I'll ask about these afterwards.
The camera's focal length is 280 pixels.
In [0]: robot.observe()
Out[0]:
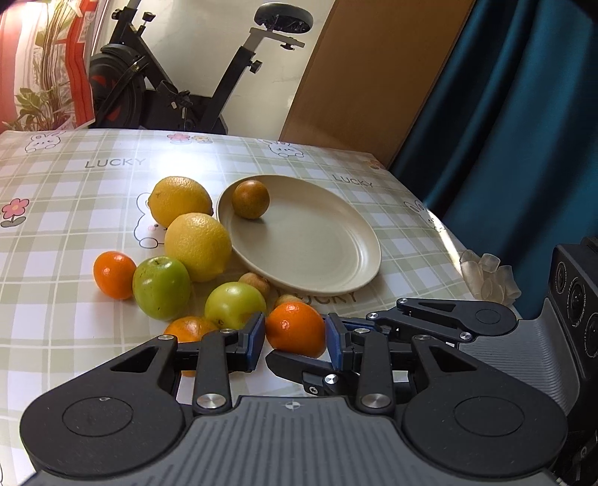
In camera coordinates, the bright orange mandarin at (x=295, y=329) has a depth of thirteen centimetres.
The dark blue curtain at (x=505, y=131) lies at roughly forty-one centimetres from the camera.
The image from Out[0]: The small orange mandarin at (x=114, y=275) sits seventeen centimetres from the camera.
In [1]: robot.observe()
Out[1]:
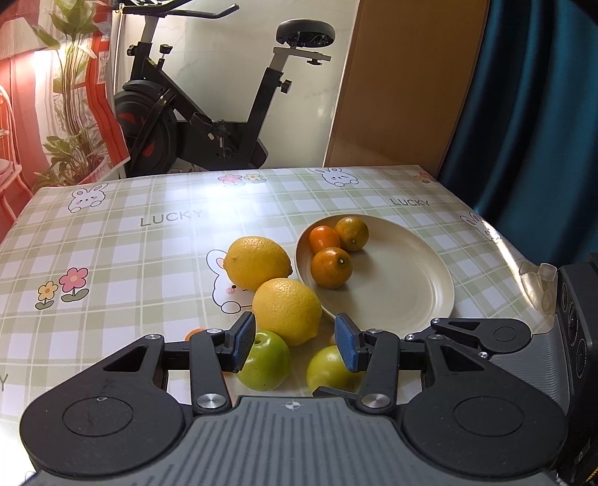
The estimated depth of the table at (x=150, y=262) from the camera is twenty-eight centimetres.
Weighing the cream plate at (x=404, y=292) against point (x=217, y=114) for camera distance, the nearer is the cream plate at (x=404, y=292).
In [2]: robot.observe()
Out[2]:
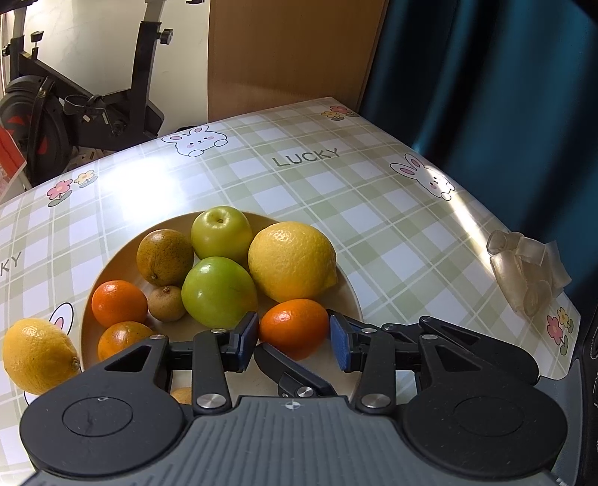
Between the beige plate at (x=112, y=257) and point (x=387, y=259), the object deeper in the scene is point (x=387, y=259).
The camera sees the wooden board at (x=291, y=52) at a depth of forty-one centimetres.
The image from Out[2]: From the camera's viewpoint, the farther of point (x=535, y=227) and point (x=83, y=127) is point (x=83, y=127).
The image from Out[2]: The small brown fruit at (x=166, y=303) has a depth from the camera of sixteen centimetres.
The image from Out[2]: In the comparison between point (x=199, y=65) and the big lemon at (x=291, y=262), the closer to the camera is the big lemon at (x=291, y=262).
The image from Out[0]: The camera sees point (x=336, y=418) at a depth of five centimetres.
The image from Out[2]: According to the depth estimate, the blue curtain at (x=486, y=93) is twenty-nine centimetres from the camera.
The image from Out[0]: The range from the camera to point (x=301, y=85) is fifty-nine centimetres.
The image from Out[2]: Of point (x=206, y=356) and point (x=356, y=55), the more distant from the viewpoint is point (x=356, y=55).
